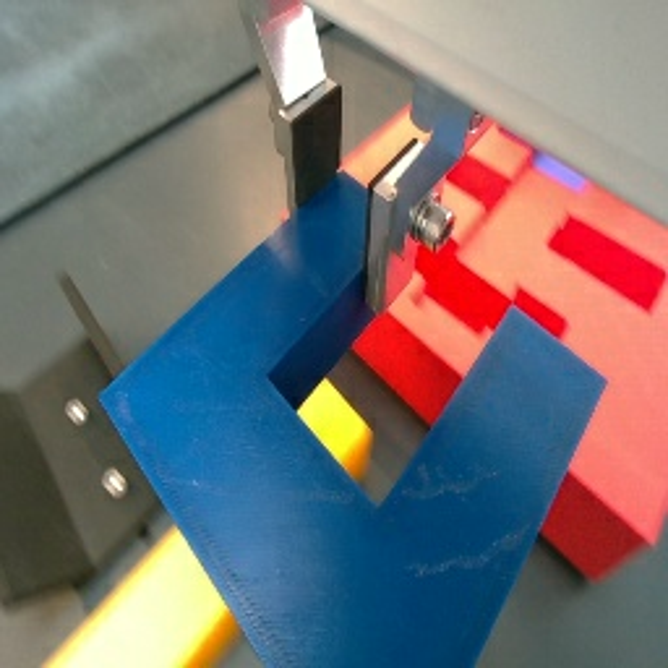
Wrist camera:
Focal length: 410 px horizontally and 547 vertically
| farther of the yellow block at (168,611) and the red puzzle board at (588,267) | The red puzzle board. |
